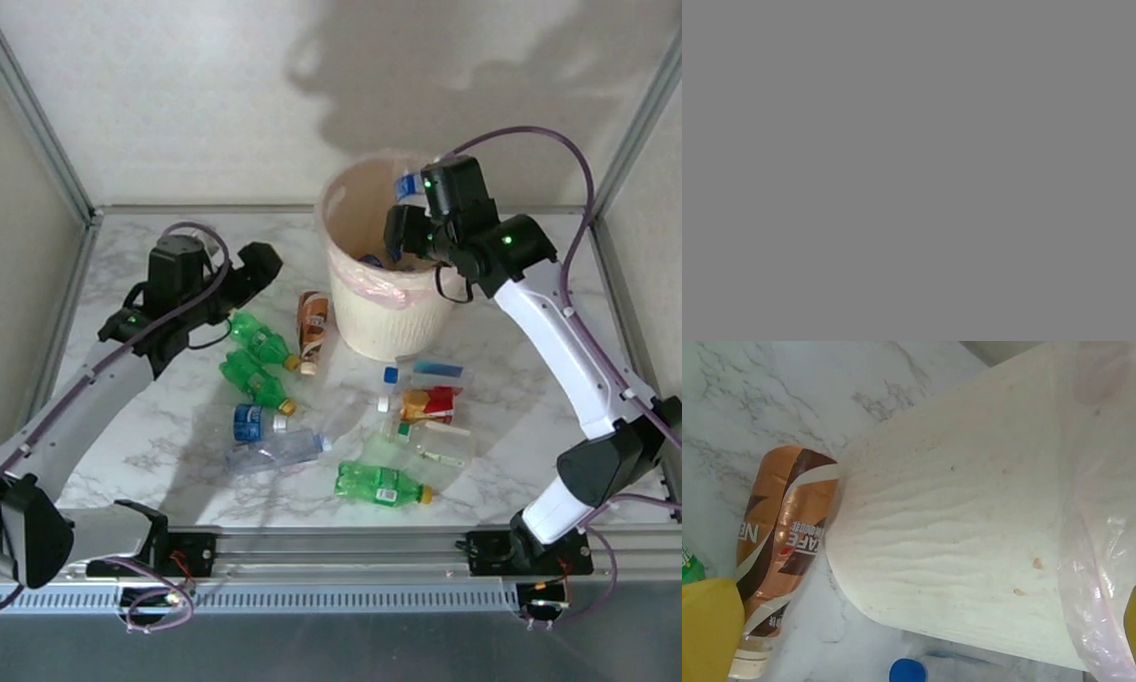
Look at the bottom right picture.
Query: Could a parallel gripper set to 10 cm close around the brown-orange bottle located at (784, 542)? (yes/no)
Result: Yes
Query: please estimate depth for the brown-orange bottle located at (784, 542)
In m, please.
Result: 0.274
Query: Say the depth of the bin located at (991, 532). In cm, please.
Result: 22.2
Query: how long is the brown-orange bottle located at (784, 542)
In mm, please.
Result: 161
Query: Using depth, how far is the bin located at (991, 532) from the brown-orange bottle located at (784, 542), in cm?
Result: 14.6
